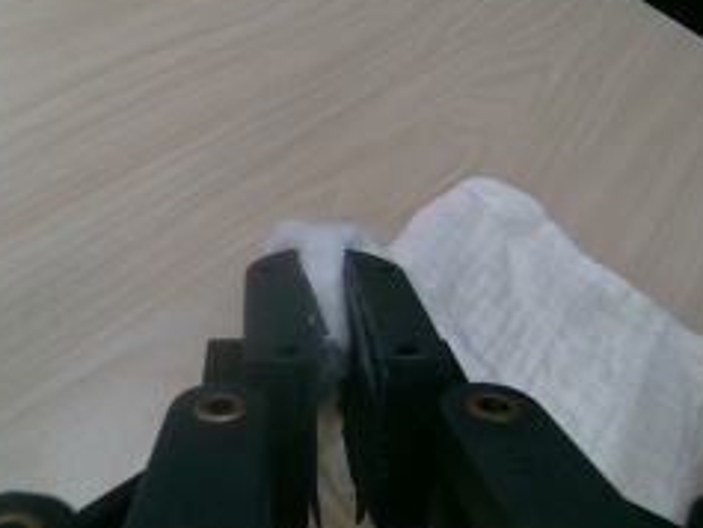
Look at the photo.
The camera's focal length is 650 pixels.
> Which is closer to the camera if you compare point (114,123) and point (639,143)? Reply in plain English.
Point (114,123) and point (639,143) differ in depth, and the closer of them is point (114,123).
> How far do you reckon point (464,345) is from point (114,123)? Reply in plain English.
distance from point (464,345) to point (114,123) is roughly 16.8 centimetres
> From this vantage point, how far off is point (464,345)? Reply in plain English.
In camera coordinates, point (464,345) has a depth of 24.7 centimetres.
> how far away is point (395,105) from the camera in this shot
Reply in plain English.
Seen from the camera, point (395,105) lies at a depth of 34.3 centimetres.
> Estimate the camera's range to point (695,440). Reply in plain English.
Measured from the camera, point (695,440) is 27.6 centimetres away.
> From this vantage point, how far off is point (117,357)? Reply in plain English.
From the viewpoint of this photo, point (117,357) is 20.2 centimetres away.
> Tell me how far it is between point (484,22) and point (695,440). Reply in plain English.
Point (695,440) lies at a distance from point (484,22) of about 28.2 centimetres.
> Give me the range from the camera to point (484,22). Reply in plain English.
The picture puts point (484,22) at a depth of 43.5 centimetres.
